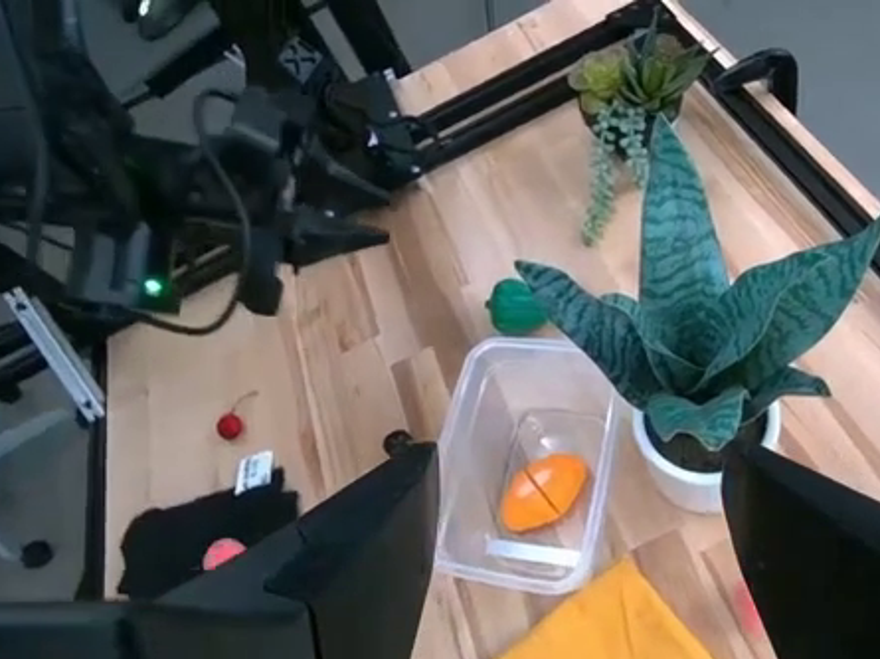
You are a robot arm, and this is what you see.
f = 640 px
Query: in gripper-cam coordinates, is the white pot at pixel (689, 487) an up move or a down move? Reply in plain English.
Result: Down, in its own frame.
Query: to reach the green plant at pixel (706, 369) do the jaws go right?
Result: Yes
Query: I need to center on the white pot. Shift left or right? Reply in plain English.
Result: Right for the white pot.
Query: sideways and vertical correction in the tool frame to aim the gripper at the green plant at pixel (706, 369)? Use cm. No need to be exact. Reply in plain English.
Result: The sideways and vertical offset from the gripper's axis to the green plant at pixel (706, 369) is 9 centimetres right and 7 centimetres down.
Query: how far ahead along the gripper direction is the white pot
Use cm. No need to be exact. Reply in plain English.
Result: Estimated 27 centimetres.
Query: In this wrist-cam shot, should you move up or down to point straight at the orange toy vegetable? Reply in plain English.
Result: It has to go down to point at the orange toy vegetable.
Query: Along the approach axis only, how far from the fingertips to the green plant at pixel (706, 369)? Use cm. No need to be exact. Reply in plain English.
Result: About 23 centimetres.
